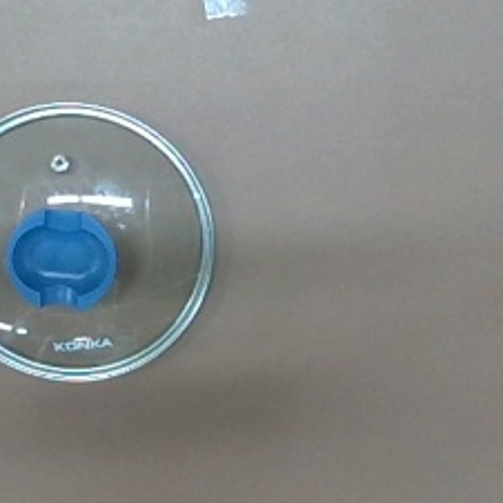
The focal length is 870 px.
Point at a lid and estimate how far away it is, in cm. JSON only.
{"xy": [74, 243], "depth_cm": 47.5}
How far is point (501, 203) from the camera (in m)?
0.532
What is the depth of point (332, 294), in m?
0.542
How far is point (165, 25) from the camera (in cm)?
50.2
